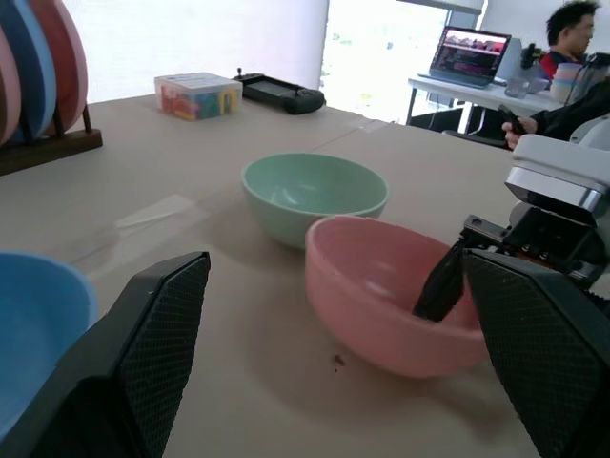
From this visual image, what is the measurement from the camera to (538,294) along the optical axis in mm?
72

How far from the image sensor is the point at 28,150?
1.358ft

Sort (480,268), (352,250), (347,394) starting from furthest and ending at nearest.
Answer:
(352,250)
(347,394)
(480,268)

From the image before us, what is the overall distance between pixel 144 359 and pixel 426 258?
23.1 centimetres

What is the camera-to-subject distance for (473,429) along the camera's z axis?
7.85 inches

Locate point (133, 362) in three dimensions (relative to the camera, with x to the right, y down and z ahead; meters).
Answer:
(-0.027, 0.021, 0.061)

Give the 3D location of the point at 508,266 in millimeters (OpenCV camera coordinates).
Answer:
(45, 8, 82)

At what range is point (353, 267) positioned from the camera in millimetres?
280

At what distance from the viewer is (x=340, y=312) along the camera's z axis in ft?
0.65

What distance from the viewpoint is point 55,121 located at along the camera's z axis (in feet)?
1.44

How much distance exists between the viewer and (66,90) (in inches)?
16.61

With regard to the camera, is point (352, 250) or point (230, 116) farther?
point (230, 116)

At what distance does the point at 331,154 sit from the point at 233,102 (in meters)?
0.24

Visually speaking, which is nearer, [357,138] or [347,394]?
[347,394]

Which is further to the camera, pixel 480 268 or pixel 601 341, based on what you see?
pixel 480 268

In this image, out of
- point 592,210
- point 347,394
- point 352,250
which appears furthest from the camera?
point 352,250

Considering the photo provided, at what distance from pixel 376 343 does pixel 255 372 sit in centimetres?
7.2

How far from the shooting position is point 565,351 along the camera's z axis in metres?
0.06

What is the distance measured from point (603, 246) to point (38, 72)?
1.621ft

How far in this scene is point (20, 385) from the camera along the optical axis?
0.19 m

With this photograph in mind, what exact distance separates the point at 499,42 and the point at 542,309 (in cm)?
177.7

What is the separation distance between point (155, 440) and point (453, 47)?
1.86 meters

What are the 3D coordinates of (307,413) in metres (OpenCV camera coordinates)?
(0.002, 0.096, 0.198)
